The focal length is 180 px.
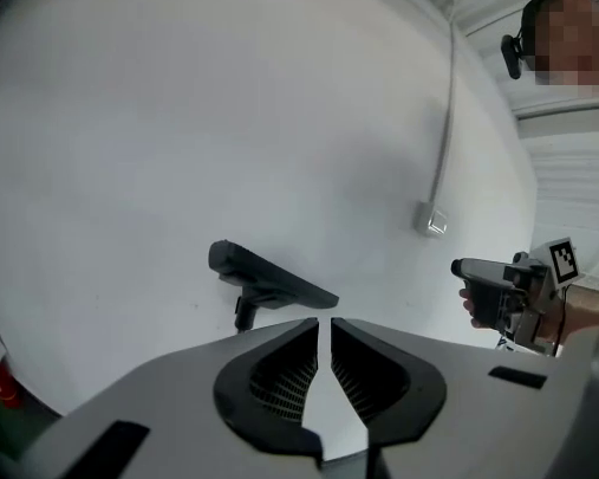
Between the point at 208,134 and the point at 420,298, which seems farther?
the point at 420,298

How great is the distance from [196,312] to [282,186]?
12.50 inches

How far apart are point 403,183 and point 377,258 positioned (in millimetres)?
208

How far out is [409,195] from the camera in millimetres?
407

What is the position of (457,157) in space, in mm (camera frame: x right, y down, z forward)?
(536, -281, 432)

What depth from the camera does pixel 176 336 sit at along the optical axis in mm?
346

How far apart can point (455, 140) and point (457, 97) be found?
22.2 centimetres

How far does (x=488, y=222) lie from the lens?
1.676ft

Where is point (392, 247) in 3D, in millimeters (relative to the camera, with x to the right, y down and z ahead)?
(237, 23, 415)

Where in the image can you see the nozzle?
(266, 276)

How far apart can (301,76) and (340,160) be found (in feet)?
0.726

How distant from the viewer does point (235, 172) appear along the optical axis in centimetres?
32.9

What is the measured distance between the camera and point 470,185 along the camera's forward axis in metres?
0.461

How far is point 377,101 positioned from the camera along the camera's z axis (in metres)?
0.358

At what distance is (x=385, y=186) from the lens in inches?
15.39

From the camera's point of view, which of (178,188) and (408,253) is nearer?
(178,188)

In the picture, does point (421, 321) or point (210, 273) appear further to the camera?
point (421, 321)

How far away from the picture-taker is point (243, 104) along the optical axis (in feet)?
1.016
